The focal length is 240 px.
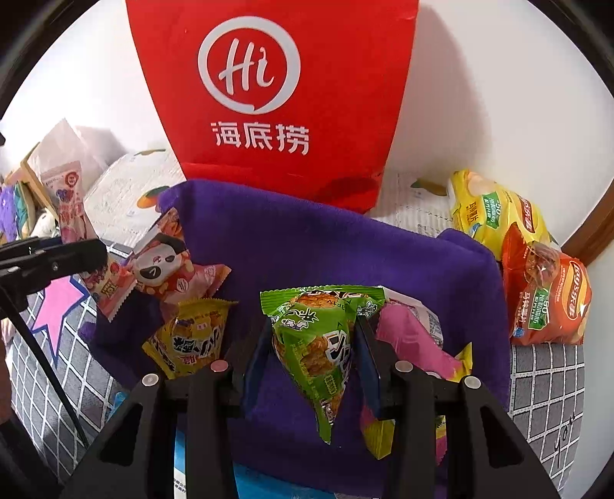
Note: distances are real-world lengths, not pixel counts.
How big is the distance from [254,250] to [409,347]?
15.4cm

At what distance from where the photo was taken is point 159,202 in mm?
219

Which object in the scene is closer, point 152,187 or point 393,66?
point 393,66

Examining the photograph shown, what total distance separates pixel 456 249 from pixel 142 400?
0.758ft

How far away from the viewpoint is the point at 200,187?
22.0cm

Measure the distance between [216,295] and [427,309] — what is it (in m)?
0.18

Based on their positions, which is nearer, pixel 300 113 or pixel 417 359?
pixel 417 359

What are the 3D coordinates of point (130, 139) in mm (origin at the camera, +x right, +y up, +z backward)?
(-361, 243, -321)

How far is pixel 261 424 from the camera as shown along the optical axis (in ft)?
0.45

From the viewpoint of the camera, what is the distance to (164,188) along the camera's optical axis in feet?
0.91

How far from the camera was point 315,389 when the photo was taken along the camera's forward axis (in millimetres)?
86

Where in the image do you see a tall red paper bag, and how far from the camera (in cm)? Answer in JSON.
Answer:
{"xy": [276, 96], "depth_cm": 13.8}

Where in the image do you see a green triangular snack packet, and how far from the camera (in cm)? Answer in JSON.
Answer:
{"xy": [315, 338], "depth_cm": 8.4}

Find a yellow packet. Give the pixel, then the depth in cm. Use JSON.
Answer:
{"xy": [192, 338], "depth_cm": 12.7}

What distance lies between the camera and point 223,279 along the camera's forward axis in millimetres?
188

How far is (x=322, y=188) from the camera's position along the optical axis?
0.684 feet

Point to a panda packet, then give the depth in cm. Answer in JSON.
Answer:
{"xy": [165, 269], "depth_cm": 14.2}

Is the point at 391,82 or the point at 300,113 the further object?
the point at 300,113

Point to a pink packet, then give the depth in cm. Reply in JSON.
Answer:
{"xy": [407, 338], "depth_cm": 11.6}

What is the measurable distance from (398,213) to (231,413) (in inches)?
9.80

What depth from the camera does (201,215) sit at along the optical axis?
0.726ft

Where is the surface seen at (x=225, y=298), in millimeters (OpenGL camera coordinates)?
(-72, -31, -188)
